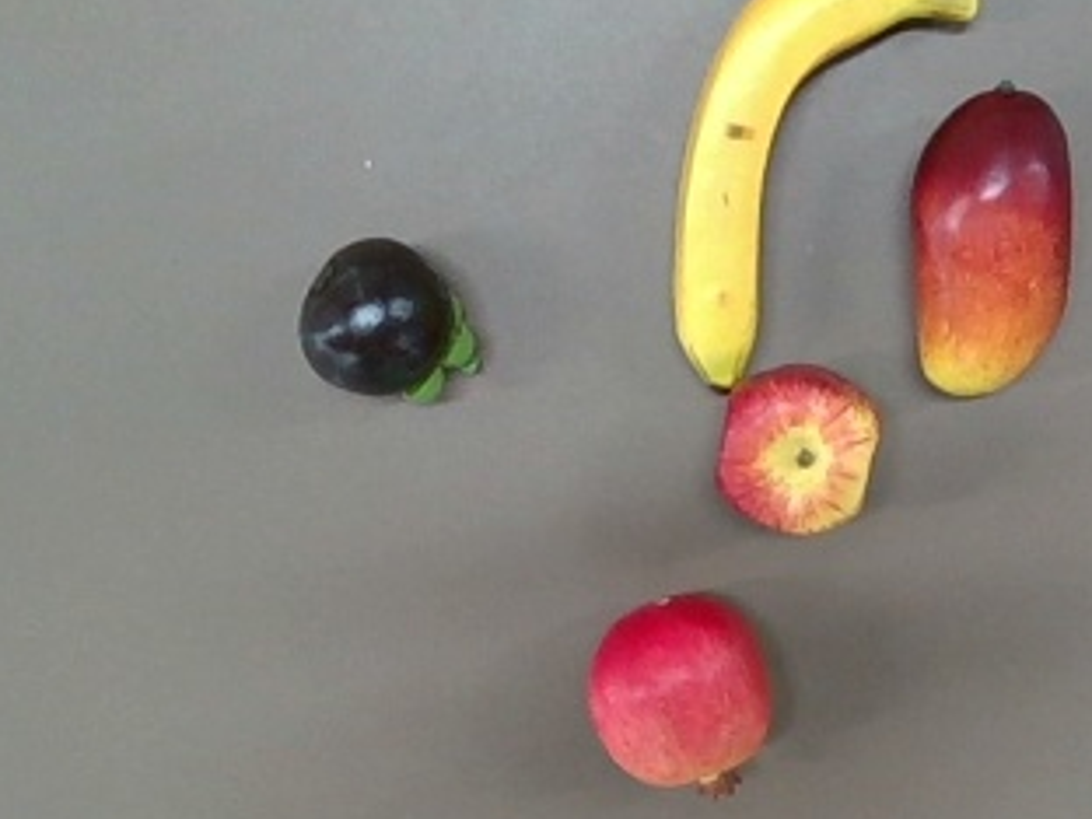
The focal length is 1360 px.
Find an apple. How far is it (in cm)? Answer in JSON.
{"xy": [799, 439], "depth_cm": 52.7}
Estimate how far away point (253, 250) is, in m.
0.57
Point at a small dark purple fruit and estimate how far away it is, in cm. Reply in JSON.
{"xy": [379, 316], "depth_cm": 52.5}
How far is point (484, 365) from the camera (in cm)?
58.2
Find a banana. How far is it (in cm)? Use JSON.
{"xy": [831, 1], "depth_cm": 52.0}
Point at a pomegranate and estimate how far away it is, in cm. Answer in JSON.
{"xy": [677, 684], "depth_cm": 54.7}
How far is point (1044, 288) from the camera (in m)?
0.53
